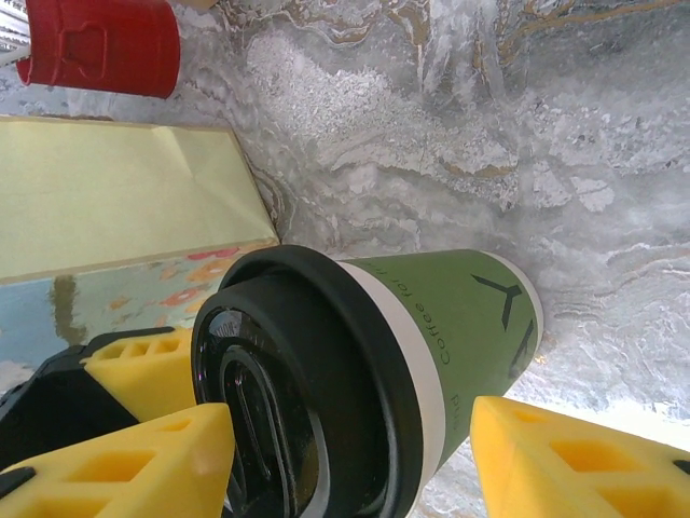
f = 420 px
1. Give the end-effector-frame move to the red can, all three parts.
0.198 metres left; 0.085 metres up; 0.327 metres forward
